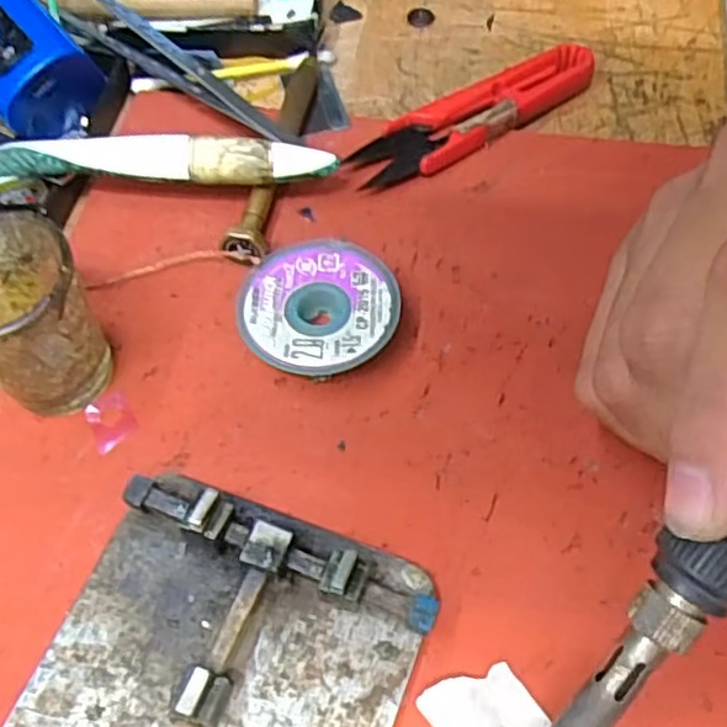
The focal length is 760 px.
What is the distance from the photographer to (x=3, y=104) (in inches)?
9.55

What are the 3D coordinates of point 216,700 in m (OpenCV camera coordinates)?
(-0.031, 0.071, 0.161)

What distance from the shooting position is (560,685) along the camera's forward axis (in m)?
0.17

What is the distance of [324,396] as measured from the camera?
0.21m

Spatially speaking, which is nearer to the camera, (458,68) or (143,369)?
(143,369)

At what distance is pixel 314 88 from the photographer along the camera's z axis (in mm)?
275

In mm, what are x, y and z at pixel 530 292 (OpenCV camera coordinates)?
(50, -21, 228)

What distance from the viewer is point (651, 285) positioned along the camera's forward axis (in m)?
0.15

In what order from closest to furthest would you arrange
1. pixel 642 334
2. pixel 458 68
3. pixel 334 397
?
pixel 642 334 → pixel 334 397 → pixel 458 68

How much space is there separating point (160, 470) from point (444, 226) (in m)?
0.11

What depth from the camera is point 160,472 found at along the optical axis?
0.662ft

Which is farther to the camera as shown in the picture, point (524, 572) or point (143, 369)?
point (143, 369)

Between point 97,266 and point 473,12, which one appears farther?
point 473,12

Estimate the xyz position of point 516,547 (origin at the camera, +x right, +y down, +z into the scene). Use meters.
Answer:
(0.038, 0.046, 0.190)

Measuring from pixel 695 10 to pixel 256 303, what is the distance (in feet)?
0.71

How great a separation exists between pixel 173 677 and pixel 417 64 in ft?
0.74

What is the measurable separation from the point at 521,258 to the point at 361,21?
13.2 centimetres

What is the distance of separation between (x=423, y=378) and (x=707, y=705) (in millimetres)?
104

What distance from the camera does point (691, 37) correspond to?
29.0cm

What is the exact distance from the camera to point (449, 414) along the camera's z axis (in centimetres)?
20.8

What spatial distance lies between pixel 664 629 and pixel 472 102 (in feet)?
0.61

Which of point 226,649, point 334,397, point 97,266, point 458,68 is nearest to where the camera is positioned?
point 226,649

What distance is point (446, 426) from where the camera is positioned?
206mm
